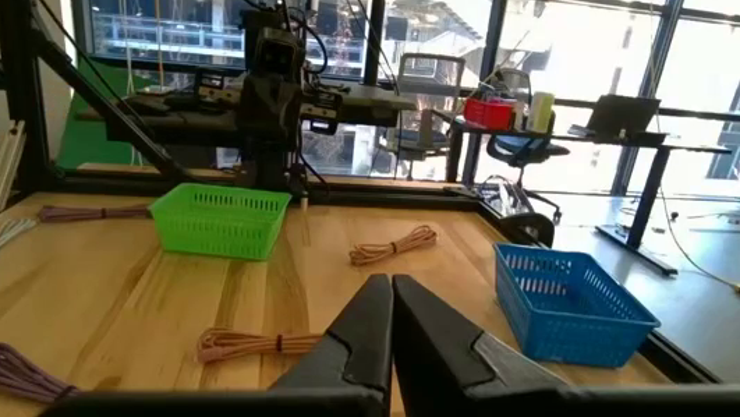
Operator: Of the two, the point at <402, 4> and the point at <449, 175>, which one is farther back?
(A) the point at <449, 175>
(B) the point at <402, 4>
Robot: B
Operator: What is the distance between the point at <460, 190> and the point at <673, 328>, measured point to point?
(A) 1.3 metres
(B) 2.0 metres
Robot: B
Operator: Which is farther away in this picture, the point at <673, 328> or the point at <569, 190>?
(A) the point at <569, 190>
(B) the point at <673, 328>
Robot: A
